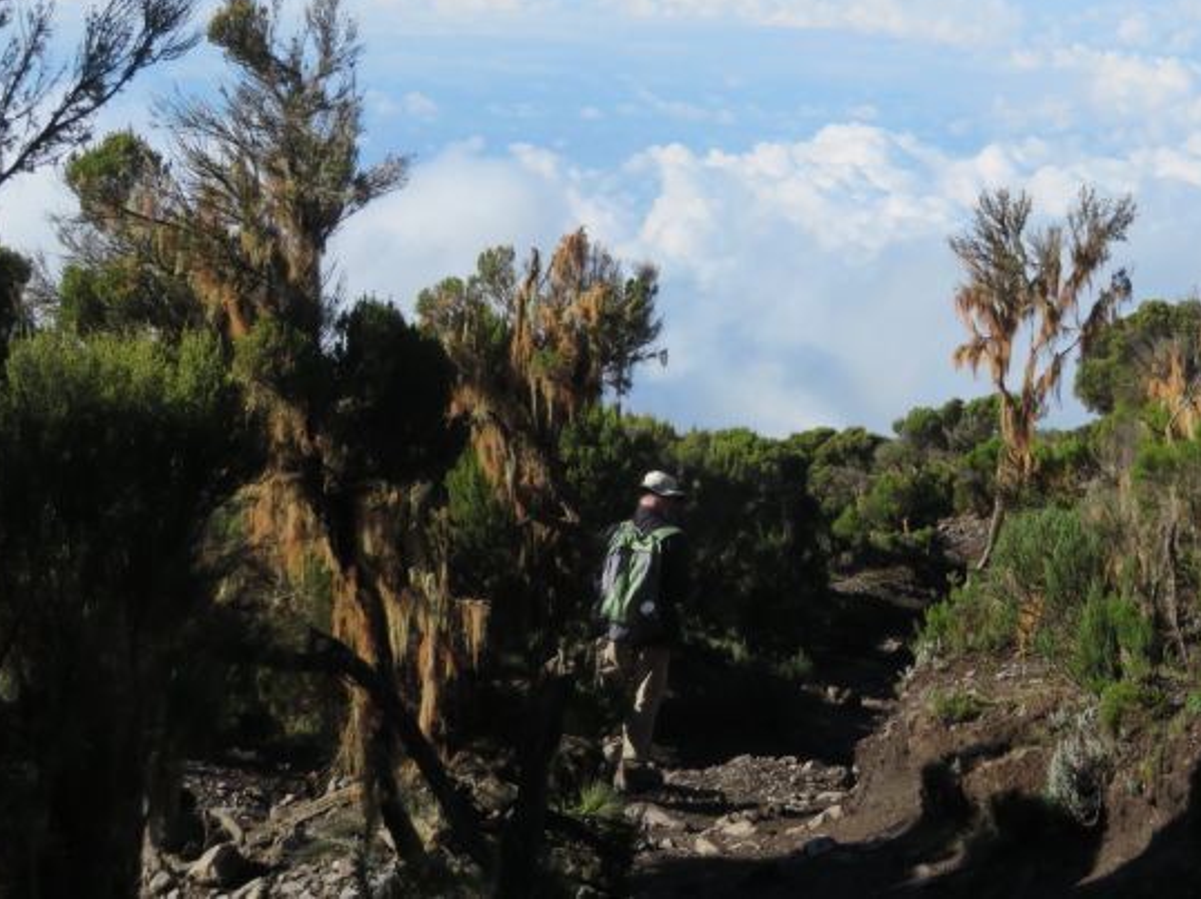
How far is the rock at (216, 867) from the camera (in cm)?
911.7
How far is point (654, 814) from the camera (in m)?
10.340
